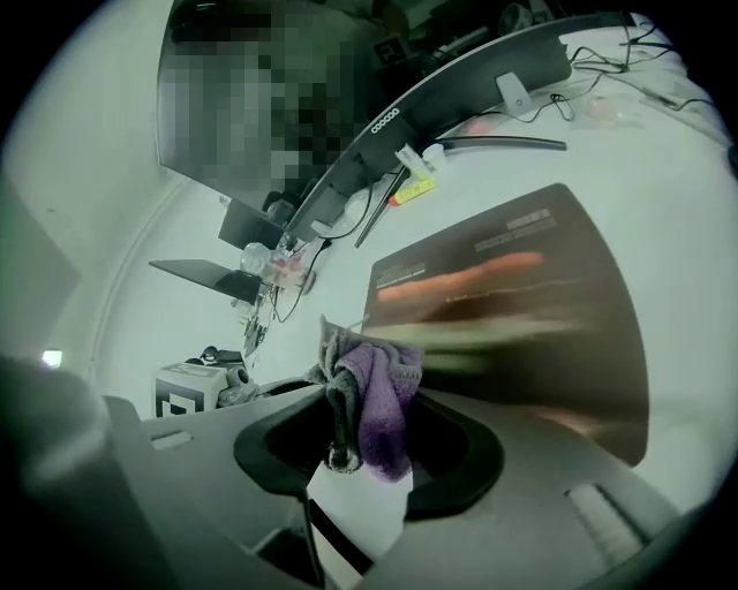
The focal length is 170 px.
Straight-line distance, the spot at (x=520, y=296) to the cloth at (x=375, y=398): 11.3 centimetres.
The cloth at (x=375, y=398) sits 7.6 centimetres from the camera.
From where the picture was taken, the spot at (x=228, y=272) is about 55.7 centimetres away.
